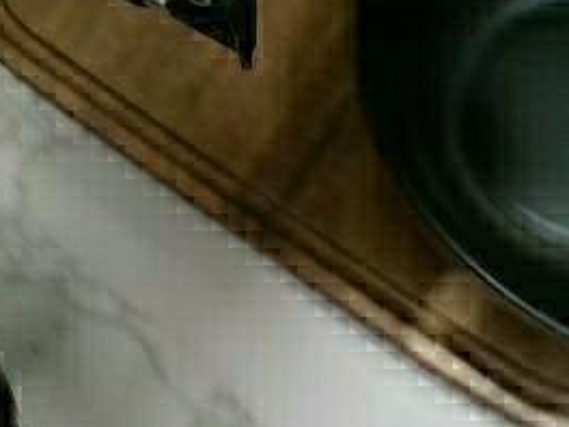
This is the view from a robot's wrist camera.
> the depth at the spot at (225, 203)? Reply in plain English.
It's about 0.227 m away.
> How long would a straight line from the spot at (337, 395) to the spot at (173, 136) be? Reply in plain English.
Roughly 0.105 m in a straight line.
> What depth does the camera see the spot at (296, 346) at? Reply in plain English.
0.230 m.
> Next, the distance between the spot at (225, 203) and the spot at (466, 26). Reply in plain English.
Close to 0.103 m.
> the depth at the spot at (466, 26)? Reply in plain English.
Somewhere near 0.227 m.
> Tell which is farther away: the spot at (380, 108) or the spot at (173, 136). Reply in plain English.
The farther one is the spot at (173, 136).
